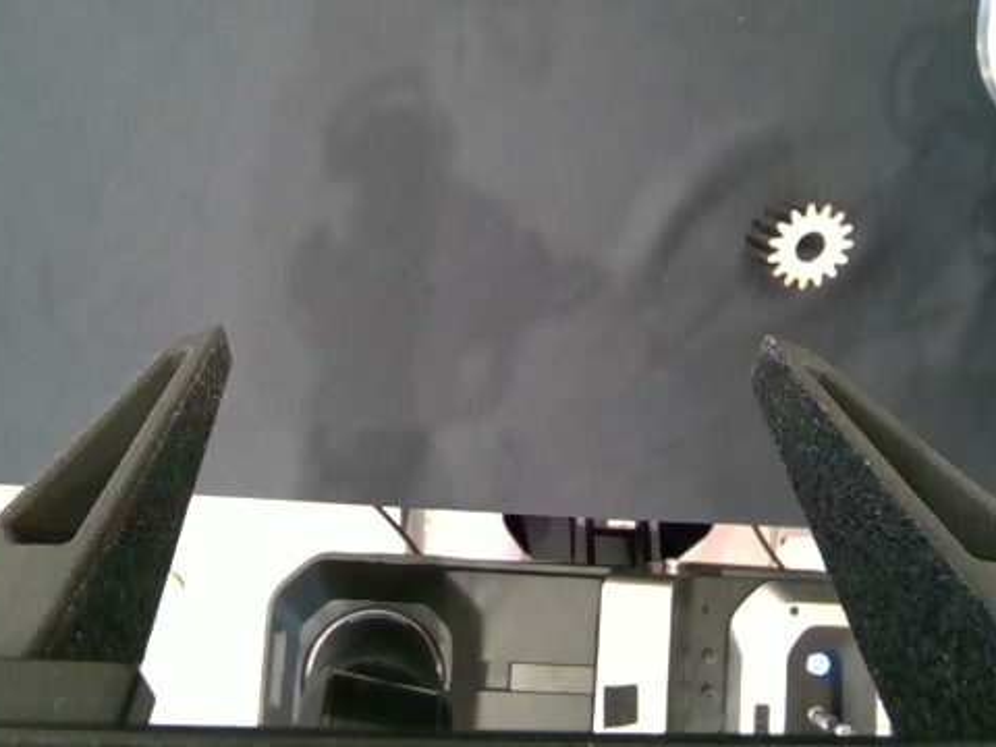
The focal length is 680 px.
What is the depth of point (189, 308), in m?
0.355
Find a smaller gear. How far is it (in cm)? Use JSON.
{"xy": [797, 237], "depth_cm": 33.2}
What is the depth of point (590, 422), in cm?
38.9
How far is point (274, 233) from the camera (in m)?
0.343
